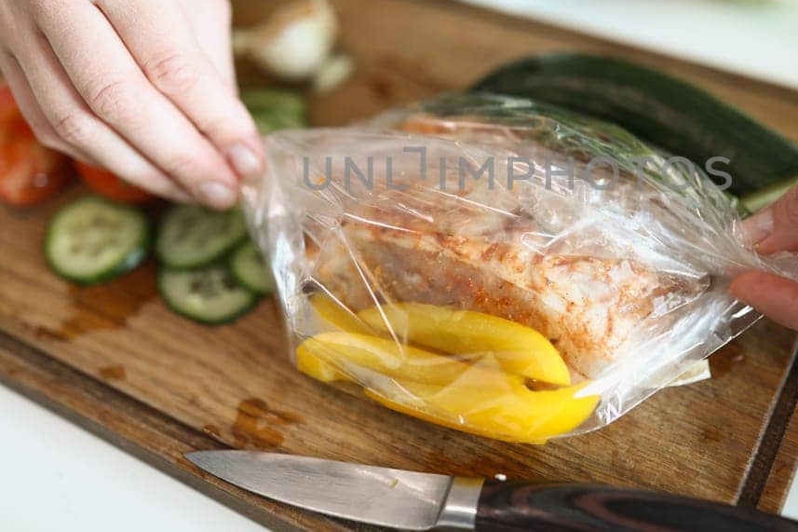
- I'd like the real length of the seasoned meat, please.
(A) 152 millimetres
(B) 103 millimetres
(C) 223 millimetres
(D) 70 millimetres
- (A)
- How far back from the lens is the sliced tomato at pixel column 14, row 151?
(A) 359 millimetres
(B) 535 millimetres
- (B)
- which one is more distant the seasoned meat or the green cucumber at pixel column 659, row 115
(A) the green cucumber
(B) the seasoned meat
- (A)
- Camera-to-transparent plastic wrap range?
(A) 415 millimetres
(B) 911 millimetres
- (A)
